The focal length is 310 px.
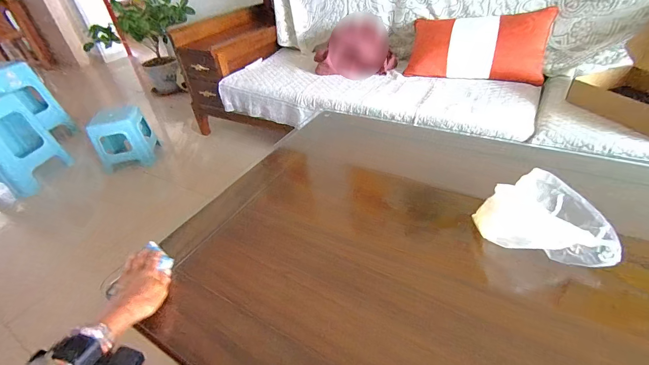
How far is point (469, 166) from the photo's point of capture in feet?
2.728

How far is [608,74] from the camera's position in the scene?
1169 millimetres

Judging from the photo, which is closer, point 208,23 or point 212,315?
point 212,315

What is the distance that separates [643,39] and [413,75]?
33.65 inches

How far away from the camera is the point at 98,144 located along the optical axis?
1785mm

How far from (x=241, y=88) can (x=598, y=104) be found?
148.9 cm

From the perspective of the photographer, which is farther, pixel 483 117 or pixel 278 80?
pixel 278 80

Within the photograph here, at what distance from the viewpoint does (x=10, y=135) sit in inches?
65.32

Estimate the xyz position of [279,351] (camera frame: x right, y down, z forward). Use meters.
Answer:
(-0.062, 0.233, 0.434)

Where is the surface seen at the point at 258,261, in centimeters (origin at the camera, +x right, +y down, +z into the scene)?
(-11.5, 13.8, 55.1)

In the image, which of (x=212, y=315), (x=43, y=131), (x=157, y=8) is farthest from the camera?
(x=157, y=8)

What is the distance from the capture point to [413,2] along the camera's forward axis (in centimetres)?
154.6

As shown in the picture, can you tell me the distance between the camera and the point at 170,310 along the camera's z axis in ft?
1.694

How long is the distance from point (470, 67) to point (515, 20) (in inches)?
9.50

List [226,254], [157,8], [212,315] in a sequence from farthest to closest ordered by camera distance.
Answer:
[157,8]
[226,254]
[212,315]

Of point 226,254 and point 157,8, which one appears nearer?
point 226,254

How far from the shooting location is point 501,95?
123.6 centimetres

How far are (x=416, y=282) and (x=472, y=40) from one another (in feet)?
4.211

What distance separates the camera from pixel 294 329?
45.4 centimetres

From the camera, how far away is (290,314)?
47.0 cm

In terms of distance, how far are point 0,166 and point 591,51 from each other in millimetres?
2876

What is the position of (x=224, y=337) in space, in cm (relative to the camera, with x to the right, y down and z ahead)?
(-14.5, 22.6, 45.8)

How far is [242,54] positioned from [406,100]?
45.22 inches
